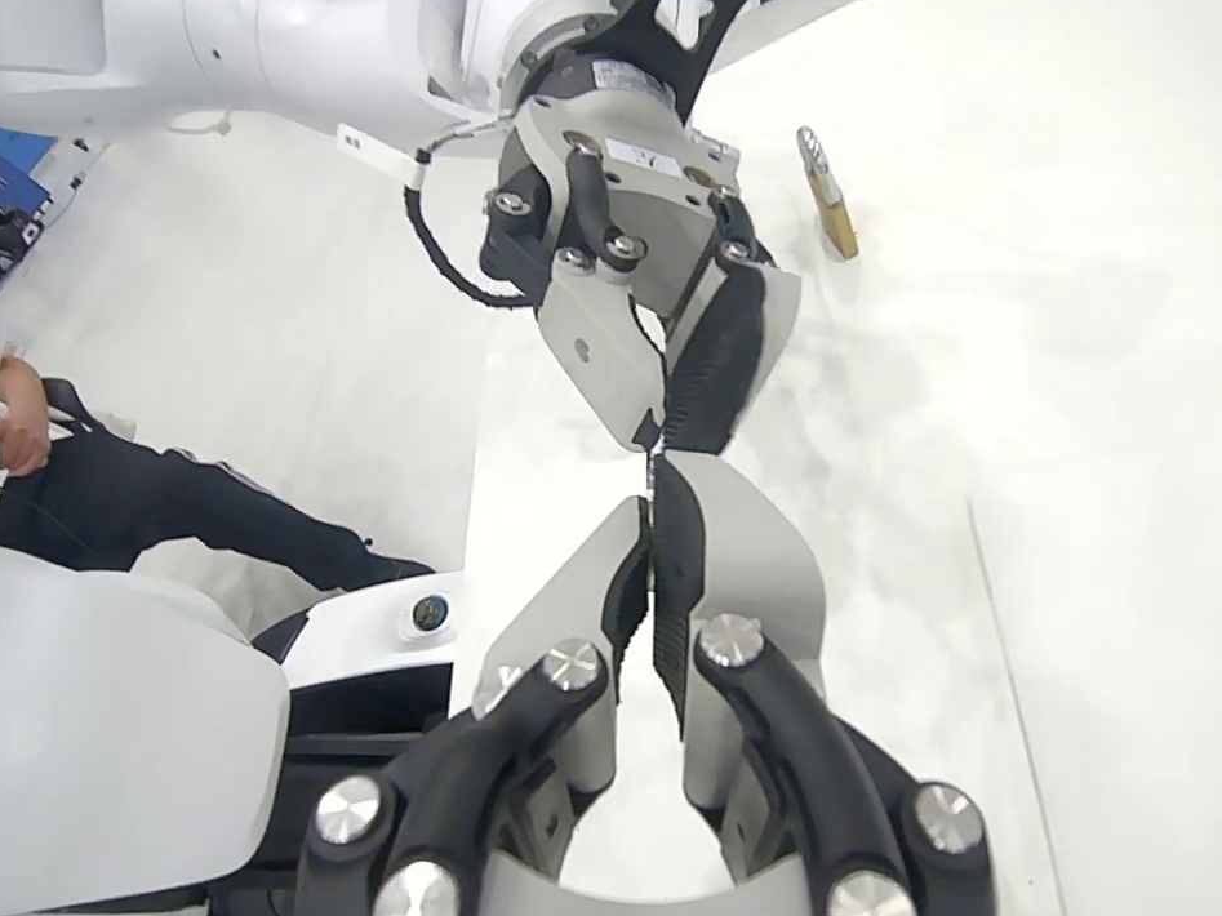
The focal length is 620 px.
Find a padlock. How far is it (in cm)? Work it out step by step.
Position in the image: (830, 217)
Edge pixels: (804, 127), (848, 259)
Apparent size = √((848 − 804)² + (259 − 127)²) = 139 px
True size ≈ 7.1 cm
Depth = focal length × true size ÷ apparent size = 620 × 7.1 ÷ 139 = 31.7 cm
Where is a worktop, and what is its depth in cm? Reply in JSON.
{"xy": [1145, 297], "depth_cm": 23.7}
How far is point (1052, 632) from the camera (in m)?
0.205
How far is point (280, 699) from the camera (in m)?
0.431
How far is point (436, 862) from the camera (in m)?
0.062
